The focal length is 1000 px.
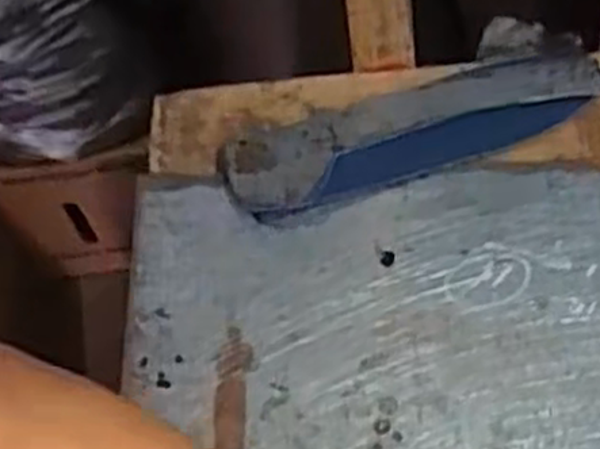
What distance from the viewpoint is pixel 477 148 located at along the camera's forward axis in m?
0.57

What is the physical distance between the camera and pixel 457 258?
52.5cm

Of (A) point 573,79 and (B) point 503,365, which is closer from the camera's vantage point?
(B) point 503,365

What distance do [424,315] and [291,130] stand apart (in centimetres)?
13.9

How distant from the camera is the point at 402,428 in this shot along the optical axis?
47.4 centimetres

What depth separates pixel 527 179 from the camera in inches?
21.66

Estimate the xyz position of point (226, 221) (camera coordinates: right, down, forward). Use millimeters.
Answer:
(-39, -2, 551)

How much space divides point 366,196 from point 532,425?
0.16 meters

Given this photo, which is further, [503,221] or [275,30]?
[275,30]

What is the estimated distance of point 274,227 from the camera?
54.6 cm

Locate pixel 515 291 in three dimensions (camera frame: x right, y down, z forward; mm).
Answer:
(111, 34, 510)

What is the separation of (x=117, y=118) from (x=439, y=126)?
0.93 m

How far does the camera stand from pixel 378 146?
56.8 cm

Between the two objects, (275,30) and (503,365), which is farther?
(275,30)

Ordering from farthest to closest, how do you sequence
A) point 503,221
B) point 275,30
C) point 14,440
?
1. point 275,30
2. point 503,221
3. point 14,440

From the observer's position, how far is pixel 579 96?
581 mm

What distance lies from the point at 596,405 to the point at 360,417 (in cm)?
11.3

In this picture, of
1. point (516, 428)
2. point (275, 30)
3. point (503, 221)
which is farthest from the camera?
point (275, 30)

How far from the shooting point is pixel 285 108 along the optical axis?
0.61 m

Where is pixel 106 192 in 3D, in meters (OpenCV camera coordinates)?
(-0.284, -0.046, 1.505)

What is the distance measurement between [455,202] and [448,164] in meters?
0.03

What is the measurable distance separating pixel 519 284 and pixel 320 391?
11.7 centimetres

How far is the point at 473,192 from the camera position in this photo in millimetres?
548
